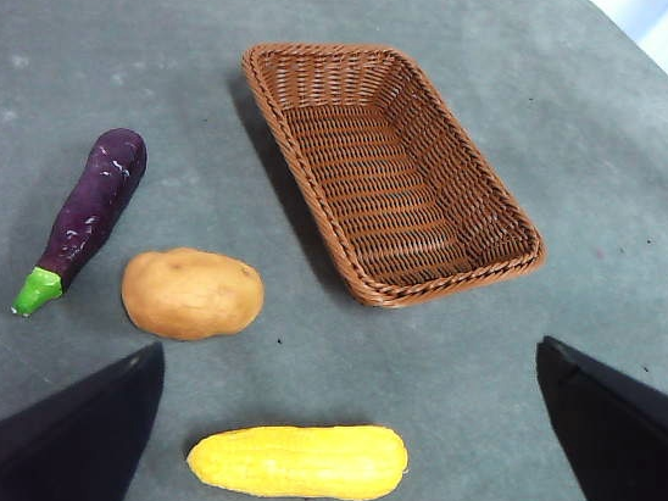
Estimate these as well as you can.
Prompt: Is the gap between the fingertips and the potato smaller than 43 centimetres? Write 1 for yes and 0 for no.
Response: 1

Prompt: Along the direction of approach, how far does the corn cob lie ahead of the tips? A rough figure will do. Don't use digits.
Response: fifteen centimetres

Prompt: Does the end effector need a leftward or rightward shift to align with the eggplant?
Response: left

